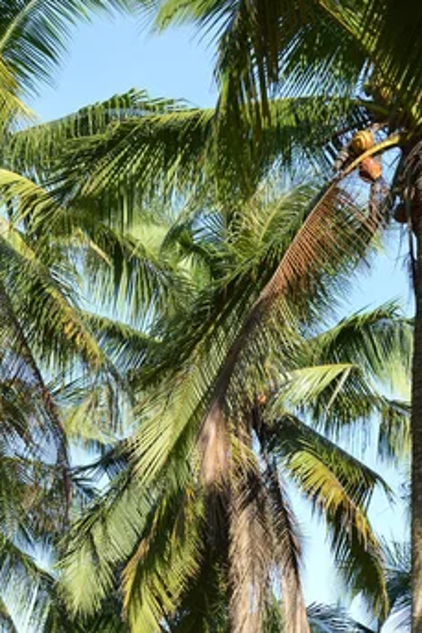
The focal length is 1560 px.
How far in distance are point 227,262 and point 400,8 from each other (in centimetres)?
853

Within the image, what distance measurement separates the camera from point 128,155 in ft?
40.1

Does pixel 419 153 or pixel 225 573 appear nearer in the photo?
pixel 419 153

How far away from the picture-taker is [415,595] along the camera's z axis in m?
10.4

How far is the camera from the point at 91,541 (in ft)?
57.7

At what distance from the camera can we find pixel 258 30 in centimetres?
786

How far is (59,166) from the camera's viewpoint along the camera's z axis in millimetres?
12939

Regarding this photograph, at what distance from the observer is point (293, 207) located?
12508mm

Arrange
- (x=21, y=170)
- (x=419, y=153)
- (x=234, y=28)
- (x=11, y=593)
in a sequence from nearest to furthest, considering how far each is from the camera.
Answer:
1. (x=234, y=28)
2. (x=419, y=153)
3. (x=21, y=170)
4. (x=11, y=593)

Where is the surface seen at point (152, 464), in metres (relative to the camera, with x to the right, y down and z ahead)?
(-0.45, 1.14, 11.97)

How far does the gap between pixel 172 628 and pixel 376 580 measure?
2.90 meters

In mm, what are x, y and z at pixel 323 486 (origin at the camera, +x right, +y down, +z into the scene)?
(1211, 1836, 16798)

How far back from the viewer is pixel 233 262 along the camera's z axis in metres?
16.5

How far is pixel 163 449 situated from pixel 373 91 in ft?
10.1

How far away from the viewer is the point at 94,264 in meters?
15.5

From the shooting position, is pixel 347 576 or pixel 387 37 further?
pixel 347 576

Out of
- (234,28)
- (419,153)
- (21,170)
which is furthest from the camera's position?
(21,170)

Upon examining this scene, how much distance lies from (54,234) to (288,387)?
3.66 meters

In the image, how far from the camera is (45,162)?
15.1m

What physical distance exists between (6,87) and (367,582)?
763 cm

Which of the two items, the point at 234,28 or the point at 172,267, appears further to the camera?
the point at 172,267

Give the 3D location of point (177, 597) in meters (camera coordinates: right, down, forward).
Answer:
(-0.35, 3.00, 16.54)

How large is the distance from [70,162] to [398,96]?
3.81 metres
